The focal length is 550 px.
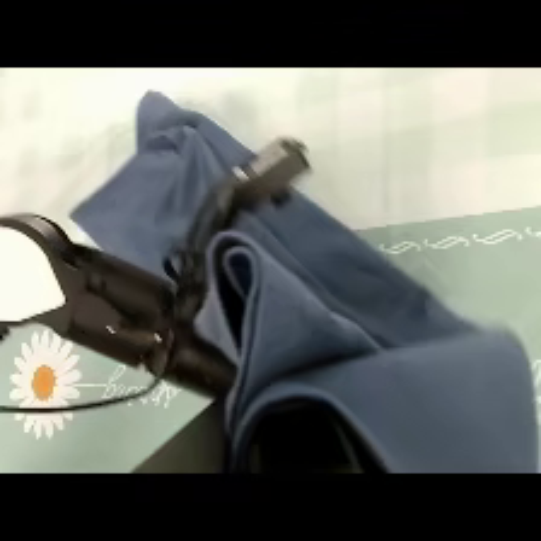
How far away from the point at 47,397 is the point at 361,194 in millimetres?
413

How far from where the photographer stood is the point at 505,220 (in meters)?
0.400

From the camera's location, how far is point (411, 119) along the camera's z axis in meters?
0.448

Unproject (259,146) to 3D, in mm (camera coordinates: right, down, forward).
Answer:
(23, -147, 524)

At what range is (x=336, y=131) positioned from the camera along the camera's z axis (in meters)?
0.482

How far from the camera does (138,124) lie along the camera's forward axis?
0.611 meters

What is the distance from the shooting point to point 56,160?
68.2 centimetres

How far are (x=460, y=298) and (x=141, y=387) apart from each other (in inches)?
12.45

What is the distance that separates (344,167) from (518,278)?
16.7 cm

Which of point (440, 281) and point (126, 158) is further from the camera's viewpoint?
point (126, 158)

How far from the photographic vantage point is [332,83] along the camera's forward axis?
1.611 ft

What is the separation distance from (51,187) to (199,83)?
0.232m

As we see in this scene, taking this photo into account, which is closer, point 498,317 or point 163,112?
point 498,317

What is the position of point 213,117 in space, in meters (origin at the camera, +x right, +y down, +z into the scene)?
(-0.021, -0.185, 0.559)

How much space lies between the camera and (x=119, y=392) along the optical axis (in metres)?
0.577

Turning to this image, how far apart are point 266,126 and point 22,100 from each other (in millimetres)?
389

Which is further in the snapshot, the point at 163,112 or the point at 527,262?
the point at 163,112

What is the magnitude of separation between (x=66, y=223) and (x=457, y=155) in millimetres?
438

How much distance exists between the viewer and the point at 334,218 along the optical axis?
1.461ft

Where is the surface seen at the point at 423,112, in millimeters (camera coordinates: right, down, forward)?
(151, -151, 444)

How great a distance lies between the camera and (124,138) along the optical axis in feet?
2.045
